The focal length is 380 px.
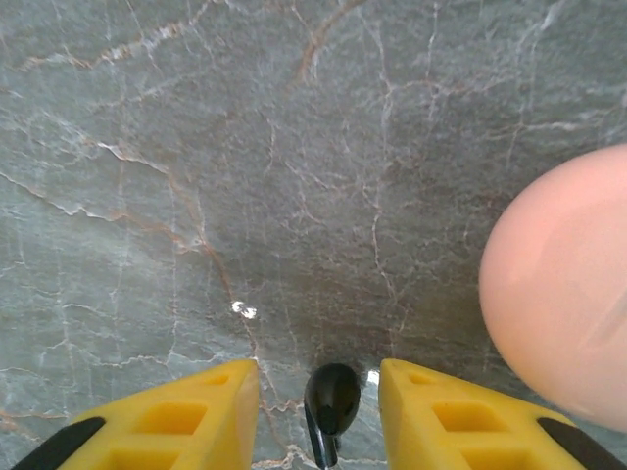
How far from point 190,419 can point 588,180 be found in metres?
0.080

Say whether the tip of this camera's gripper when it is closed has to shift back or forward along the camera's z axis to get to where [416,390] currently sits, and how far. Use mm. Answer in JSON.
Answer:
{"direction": "back", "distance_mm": 20}

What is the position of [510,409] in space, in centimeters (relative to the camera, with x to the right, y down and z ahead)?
(3.4, 3.1, 6.6)

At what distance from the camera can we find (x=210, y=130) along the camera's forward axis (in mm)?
96

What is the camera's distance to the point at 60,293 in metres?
0.126

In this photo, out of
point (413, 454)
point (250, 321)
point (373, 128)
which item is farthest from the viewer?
point (250, 321)

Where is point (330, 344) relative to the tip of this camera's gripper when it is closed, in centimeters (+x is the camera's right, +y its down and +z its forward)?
(0.3, -0.7, 0.4)

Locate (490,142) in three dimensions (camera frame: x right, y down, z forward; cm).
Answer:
(3.5, -1.8, 7.7)

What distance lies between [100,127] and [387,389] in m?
0.102

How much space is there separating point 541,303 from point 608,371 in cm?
1.5

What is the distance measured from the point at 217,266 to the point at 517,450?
3.05 inches

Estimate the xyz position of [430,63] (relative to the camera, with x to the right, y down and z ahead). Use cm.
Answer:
(2.3, -3.4, 7.7)

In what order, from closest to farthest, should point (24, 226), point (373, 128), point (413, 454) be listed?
point (413, 454) → point (373, 128) → point (24, 226)

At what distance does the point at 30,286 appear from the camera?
0.130 meters

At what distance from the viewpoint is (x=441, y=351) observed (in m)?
0.089

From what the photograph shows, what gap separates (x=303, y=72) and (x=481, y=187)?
4.6cm

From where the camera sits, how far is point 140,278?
113 mm

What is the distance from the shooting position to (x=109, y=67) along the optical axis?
101 mm

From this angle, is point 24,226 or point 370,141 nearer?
point 370,141

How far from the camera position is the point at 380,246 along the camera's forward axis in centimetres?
8.8

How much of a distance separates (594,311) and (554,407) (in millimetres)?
36

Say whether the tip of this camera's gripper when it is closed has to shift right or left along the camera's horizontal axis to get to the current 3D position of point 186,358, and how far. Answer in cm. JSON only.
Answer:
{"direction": "left", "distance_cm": 3.9}

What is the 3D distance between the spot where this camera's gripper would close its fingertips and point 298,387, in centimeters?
1.4

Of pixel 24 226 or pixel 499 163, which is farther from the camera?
pixel 24 226

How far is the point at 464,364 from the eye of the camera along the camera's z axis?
0.088 metres

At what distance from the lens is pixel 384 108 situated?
0.268 feet

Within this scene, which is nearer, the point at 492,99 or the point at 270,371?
the point at 492,99
